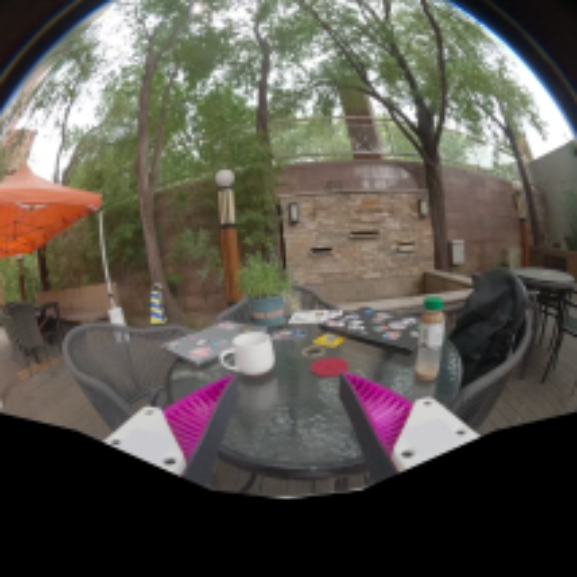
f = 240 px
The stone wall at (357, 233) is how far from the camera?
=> Approximately 3.46 m.
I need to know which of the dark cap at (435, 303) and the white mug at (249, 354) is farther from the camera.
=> The white mug.
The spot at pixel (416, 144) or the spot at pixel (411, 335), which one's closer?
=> The spot at pixel (411, 335).
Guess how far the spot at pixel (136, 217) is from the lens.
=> Approximately 2.99 m.
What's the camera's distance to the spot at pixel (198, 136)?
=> Approximately 2.95 m.
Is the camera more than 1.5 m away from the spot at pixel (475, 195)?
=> Yes.
